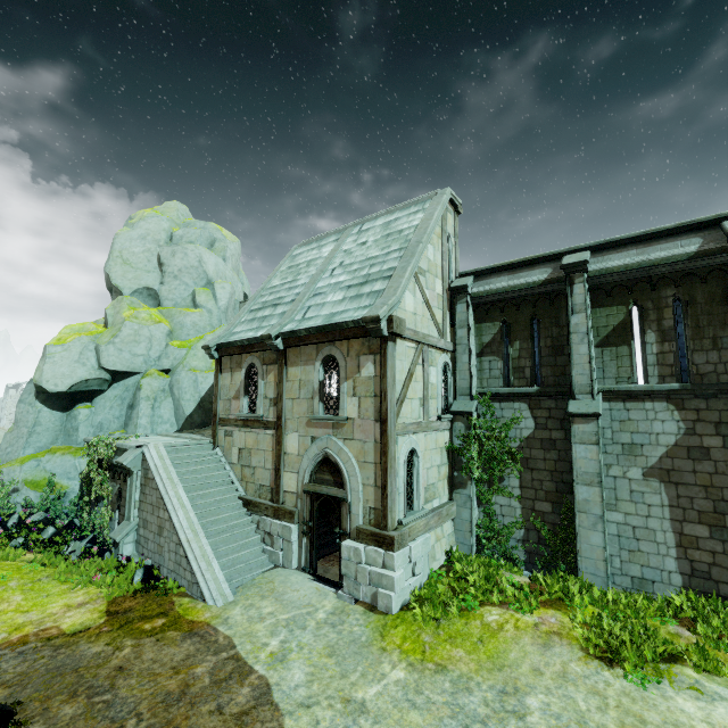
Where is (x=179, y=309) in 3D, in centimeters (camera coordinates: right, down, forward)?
(-1085, -317, 2136)

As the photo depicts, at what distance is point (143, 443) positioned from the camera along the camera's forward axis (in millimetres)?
13508

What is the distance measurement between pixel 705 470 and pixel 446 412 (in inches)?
276

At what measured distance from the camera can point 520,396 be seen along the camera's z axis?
12250 mm

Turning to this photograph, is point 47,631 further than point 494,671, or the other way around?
point 47,631

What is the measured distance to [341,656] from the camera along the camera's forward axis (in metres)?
7.61

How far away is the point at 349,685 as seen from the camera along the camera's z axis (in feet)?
22.4

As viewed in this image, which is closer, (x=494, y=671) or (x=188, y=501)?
(x=494, y=671)

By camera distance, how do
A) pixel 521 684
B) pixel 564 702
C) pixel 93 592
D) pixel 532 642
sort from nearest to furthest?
pixel 564 702 → pixel 521 684 → pixel 532 642 → pixel 93 592

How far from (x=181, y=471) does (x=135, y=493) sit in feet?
5.20

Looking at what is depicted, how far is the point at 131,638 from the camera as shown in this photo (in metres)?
8.19

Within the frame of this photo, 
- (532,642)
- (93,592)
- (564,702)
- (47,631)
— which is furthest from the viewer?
(93,592)

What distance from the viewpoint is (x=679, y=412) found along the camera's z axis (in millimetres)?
9805

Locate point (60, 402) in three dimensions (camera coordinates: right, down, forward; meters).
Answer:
(-15.30, 1.92, 18.38)

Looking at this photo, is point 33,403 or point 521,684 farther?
point 33,403

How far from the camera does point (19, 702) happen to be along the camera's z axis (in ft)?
21.0

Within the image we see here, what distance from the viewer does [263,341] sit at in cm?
1307

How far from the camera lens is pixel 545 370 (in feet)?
39.3

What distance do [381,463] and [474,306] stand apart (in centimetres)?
714

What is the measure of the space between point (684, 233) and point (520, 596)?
35.1 ft

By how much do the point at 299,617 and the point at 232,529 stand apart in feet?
13.3

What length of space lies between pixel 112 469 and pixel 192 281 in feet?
41.0

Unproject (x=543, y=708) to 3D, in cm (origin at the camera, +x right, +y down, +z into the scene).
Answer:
(311, 597, 632)
